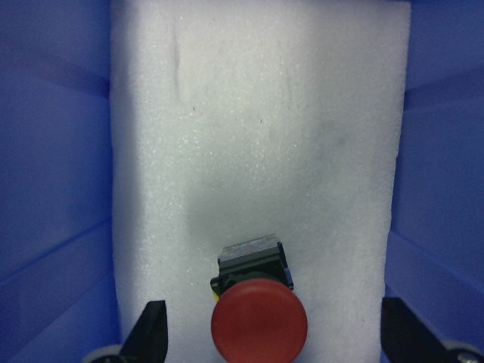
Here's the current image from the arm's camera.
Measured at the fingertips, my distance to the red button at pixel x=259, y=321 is 25 millimeters.
